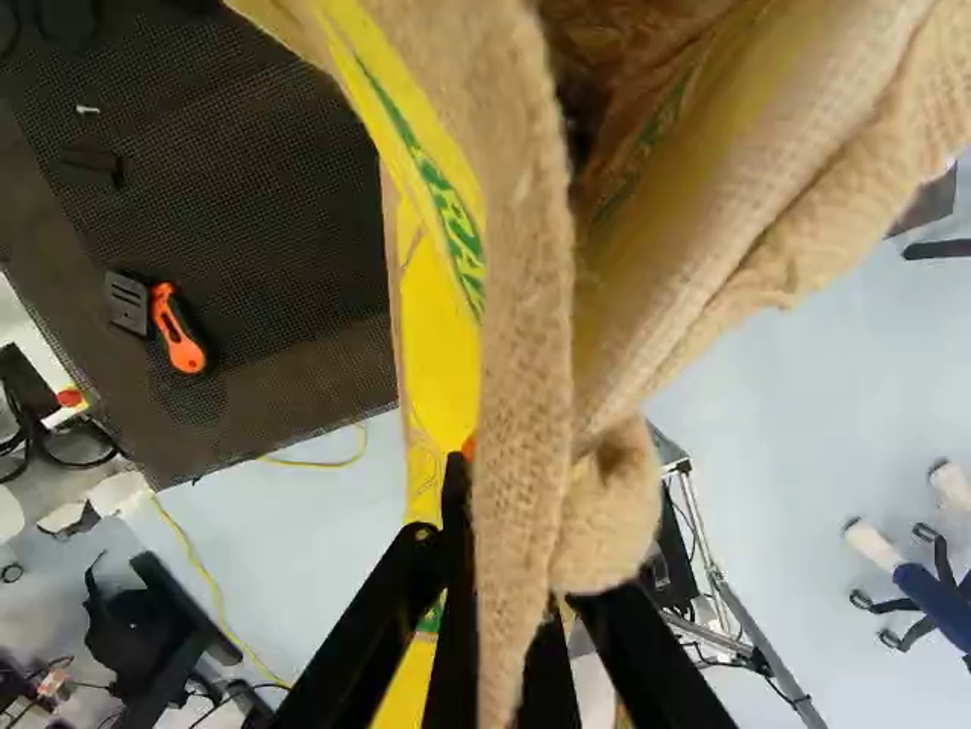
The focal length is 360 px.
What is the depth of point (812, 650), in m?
1.55
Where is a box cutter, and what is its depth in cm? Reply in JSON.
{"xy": [179, 330], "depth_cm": 39.8}
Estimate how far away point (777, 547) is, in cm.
136.0
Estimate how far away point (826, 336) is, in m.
1.11
